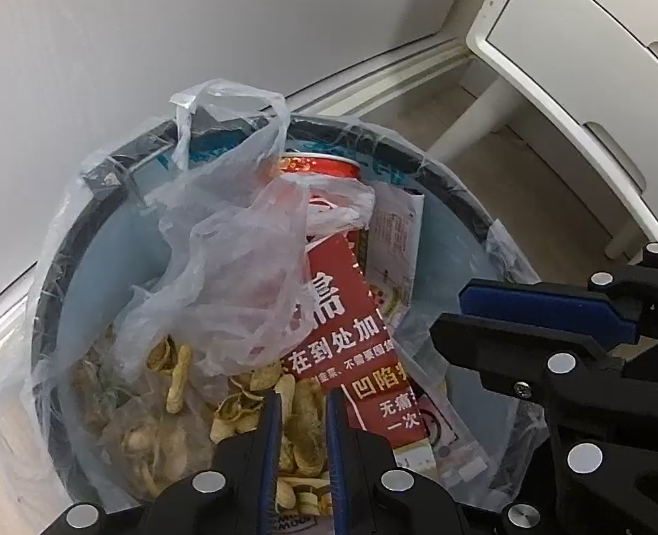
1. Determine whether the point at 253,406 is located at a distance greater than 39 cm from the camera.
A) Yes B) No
B) No
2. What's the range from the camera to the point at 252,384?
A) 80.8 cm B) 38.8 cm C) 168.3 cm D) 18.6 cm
D) 18.6 cm
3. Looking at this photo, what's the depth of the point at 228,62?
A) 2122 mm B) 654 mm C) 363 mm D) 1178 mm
C) 363 mm
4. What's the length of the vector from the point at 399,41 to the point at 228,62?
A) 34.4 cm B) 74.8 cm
A) 34.4 cm
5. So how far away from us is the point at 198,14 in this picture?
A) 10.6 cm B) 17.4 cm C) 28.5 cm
C) 28.5 cm
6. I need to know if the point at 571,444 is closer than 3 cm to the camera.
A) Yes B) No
B) No
